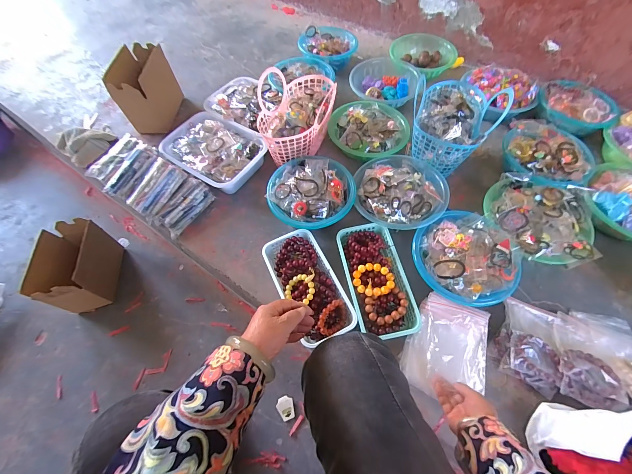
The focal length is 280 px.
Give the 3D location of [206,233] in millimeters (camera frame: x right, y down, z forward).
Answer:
(-287, -9, 735)

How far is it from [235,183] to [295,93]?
321mm

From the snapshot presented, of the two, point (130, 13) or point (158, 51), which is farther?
point (130, 13)

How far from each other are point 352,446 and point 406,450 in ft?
0.20

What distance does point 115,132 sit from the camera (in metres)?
0.94

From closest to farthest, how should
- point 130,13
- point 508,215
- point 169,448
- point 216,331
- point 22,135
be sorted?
point 169,448 < point 508,215 < point 216,331 < point 22,135 < point 130,13

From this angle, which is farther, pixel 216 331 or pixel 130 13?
pixel 130 13

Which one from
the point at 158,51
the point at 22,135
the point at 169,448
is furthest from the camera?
the point at 22,135

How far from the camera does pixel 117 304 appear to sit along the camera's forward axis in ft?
2.79

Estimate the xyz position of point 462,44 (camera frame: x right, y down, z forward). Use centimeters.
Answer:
(56.6, -74.4, 108.2)

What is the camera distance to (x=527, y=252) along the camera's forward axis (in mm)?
621

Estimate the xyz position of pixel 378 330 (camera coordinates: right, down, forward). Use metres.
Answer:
(0.133, 0.197, 0.593)

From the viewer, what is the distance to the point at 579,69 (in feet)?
3.10

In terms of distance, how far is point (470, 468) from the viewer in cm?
38.9

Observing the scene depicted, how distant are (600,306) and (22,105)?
1876 millimetres

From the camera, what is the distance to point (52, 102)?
1.01m

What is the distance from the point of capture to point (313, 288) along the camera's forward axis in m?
0.60

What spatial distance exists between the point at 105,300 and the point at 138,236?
0.23 metres

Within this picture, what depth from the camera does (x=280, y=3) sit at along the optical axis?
1381mm

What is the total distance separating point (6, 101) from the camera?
1.02 meters

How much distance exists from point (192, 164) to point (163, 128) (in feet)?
0.81

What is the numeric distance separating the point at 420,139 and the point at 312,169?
0.29 meters

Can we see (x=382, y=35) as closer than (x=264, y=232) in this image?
No
